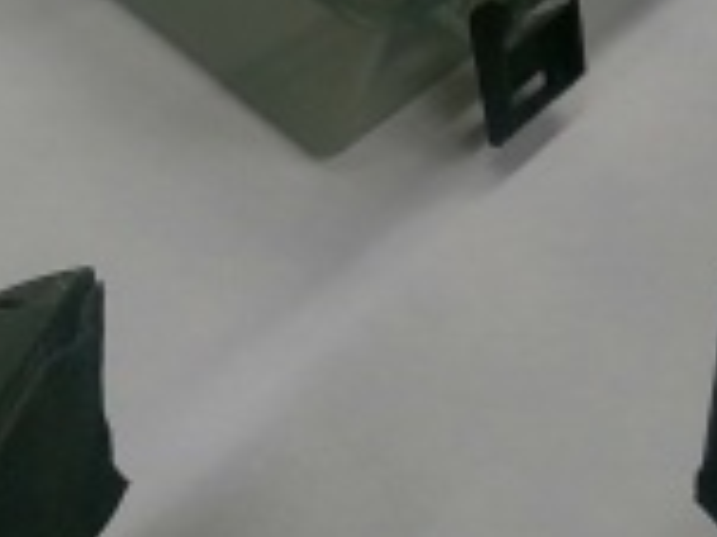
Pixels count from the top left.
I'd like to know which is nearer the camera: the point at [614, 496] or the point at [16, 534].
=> point at [16, 534]
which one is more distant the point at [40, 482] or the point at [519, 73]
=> point at [519, 73]
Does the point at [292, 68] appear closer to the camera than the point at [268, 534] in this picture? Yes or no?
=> No
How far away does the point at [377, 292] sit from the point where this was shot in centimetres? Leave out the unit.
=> 16.6
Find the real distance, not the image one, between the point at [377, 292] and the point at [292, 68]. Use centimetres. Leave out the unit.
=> 3.9
